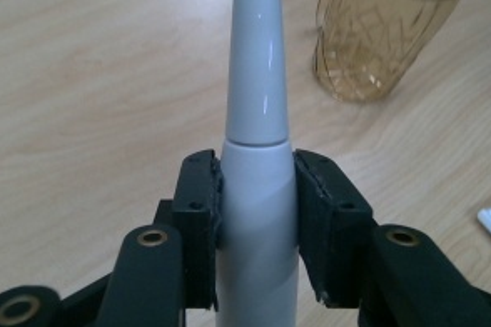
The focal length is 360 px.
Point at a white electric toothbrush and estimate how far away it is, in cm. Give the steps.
Location: (258, 251)
Edges: (221, 160), (293, 160)
Apparent span = 293 − 221 = 72 px
True span ≈ 1.8 cm
Depth = focal length × true span / apparent span = 360 × 1.8 / 72 = 9.0 cm
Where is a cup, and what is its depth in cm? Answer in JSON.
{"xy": [388, 2], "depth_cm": 21.1}
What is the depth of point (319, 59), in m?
0.283
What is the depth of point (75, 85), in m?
0.286
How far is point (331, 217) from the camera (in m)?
0.073
